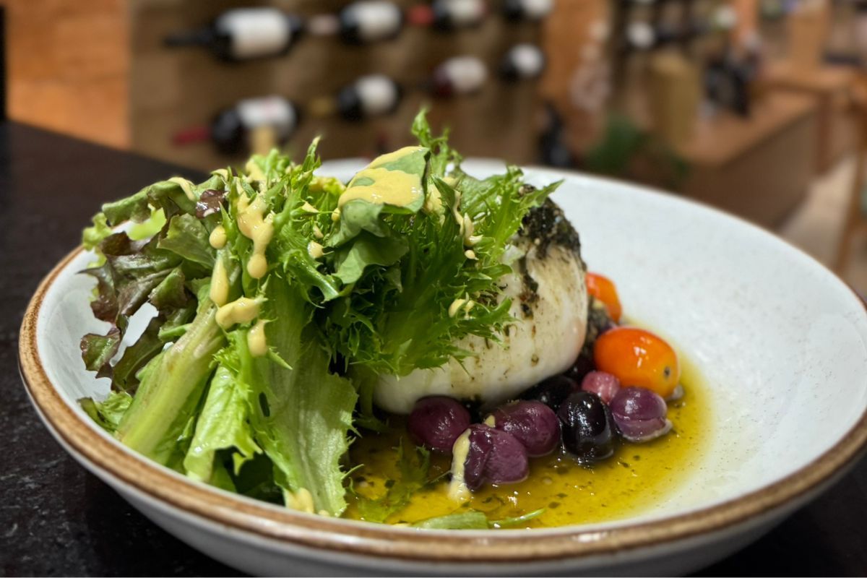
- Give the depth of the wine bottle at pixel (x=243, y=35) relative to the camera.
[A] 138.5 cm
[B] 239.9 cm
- B
